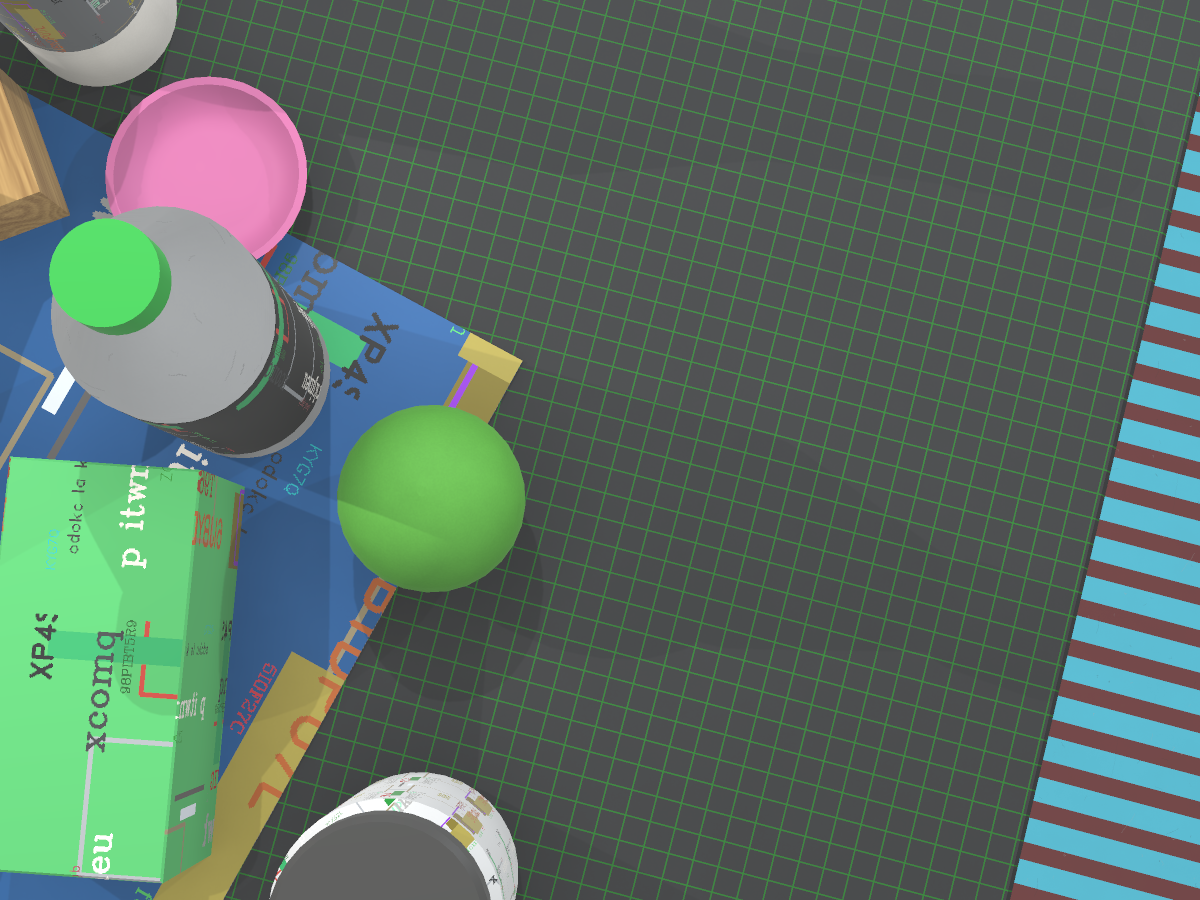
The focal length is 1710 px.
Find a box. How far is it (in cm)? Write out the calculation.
Pixel: (113, 665)
Opposite edges: (96, 878), (126, 465)
Size in pixels = sqrt((126 - 96)^2 + (878 - 465)^2) = 414 px
Physical size ≈ 13.6 cm
Depth = focal length * physical size / size in pixels = 1710 * 13.6 / 414 = 56.2 cm
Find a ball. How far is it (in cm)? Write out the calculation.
Pixel: (431, 498)
Opposite edges: (337, 498), (524, 498)
Size in pixels = 524 - 337 = 187 px
Physical size ≈ 6.5 cm
Depth = focal length * physical size / size in pixels = 1710 * 6.5 / 187 = 59.4 cm
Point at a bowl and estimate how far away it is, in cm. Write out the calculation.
Pixel: (211, 159)
Opposite edges: (117, 131), (305, 186)
Size in pixels = sqrt((305 - 117)^2 + (186 - 131)^2) = 196 px
Physical size ≈ 7.4 cm
Depth = focal length * physical size / size in pixels = 1710 * 7.4 / 196 = 64.6 cm
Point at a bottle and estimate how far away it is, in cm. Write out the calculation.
Pixel: (186, 332)
Opposite edges: (146, 422), (231, 234)
Size in pixels = sqrt((231 - 146)^2 + (422 - 234)^2) = 206 px
Physical size ≈ 6.2 cm
Depth = focal length * physical size / size in pixels = 1710 * 6.2 / 206 = 51.5 cm
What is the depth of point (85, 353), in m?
0.500
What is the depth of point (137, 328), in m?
0.473
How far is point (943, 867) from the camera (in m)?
0.631
